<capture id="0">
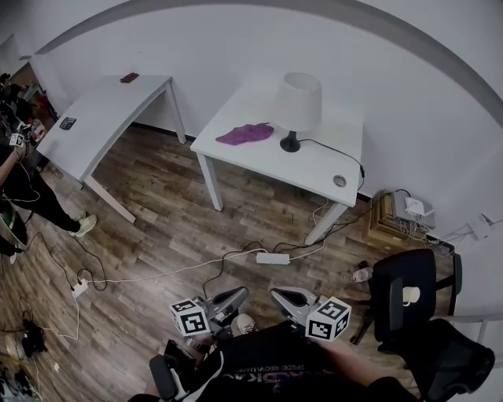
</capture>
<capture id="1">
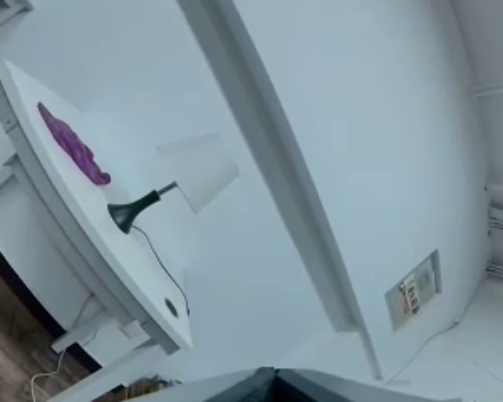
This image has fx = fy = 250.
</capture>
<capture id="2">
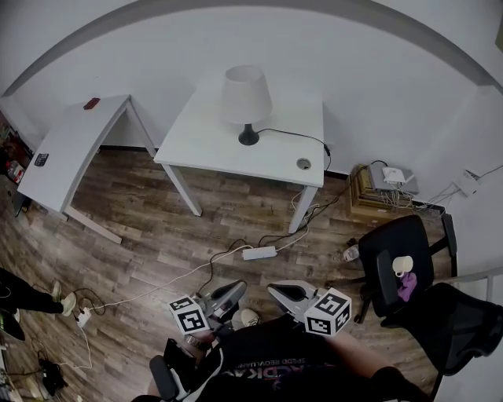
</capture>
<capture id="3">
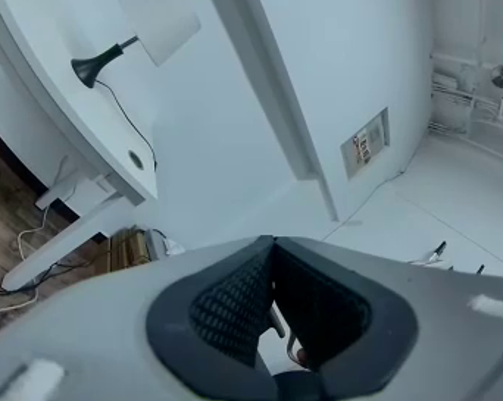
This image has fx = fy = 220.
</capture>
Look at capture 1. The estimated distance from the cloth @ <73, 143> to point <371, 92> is one hundred twenty-five centimetres.
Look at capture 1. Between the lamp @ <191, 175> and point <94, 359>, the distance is one hundred twelve centimetres.
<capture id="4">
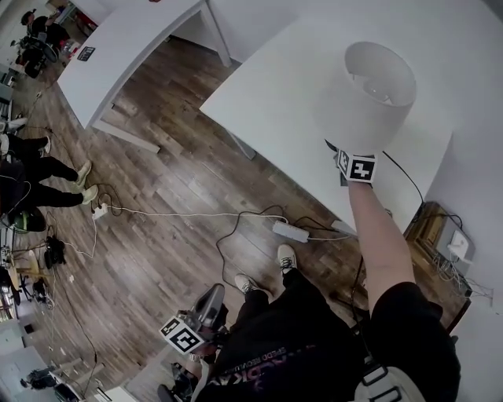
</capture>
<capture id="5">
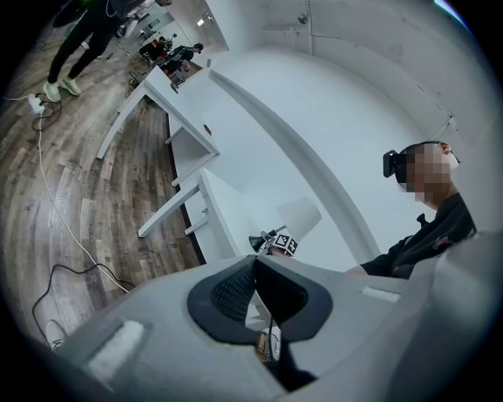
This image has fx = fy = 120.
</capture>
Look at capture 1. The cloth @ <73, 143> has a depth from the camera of fifty-six centimetres.
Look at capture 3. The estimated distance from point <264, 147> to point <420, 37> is one hundred sixty-two centimetres.
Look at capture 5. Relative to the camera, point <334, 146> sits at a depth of eighty-four centimetres.
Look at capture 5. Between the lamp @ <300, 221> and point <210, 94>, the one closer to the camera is the lamp @ <300, 221>.
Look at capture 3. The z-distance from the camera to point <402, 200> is one hundred ninety-five centimetres.
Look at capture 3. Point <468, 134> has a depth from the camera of one hundred sixty-seven centimetres.
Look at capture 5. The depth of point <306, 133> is ninety-two centimetres.
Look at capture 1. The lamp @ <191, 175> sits sixty-four centimetres from the camera.
